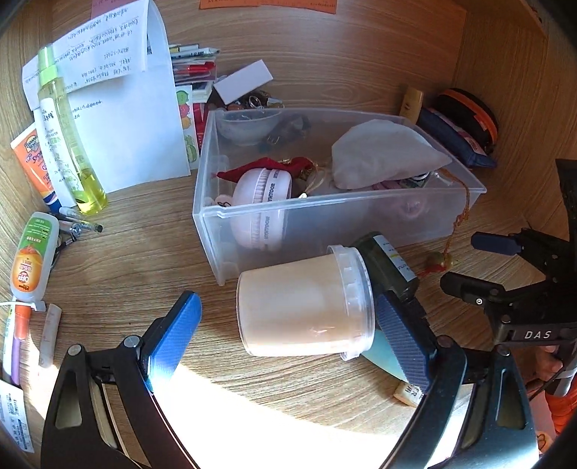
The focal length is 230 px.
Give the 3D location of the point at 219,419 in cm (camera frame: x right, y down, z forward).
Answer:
(-4.3, 11.7, 10.6)

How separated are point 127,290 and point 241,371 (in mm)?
117

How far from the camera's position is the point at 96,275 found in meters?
0.161

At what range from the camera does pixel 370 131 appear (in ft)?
0.679

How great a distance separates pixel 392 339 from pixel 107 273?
0.227 meters

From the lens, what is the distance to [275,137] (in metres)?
0.255

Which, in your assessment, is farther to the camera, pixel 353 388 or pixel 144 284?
pixel 144 284

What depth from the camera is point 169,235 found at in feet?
0.653

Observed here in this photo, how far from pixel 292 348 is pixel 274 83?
0.366 meters

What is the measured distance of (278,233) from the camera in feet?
0.470

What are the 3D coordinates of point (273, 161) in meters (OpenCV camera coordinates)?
(-0.011, -0.054, 0.167)

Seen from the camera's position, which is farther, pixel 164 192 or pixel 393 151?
pixel 164 192

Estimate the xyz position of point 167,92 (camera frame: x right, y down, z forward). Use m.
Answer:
(-0.122, -0.143, 0.178)

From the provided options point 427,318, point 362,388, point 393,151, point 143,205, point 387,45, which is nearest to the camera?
point 362,388

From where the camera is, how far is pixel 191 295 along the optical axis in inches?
4.10

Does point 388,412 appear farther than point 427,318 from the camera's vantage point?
No

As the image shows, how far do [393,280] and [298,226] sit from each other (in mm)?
72

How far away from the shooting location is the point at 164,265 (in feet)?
0.584

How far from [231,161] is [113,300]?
0.201 meters

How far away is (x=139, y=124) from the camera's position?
7.62 inches

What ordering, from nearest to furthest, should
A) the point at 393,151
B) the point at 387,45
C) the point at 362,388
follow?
the point at 362,388 → the point at 393,151 → the point at 387,45

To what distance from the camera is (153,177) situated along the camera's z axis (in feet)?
0.816

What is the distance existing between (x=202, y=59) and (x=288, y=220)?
0.203 m
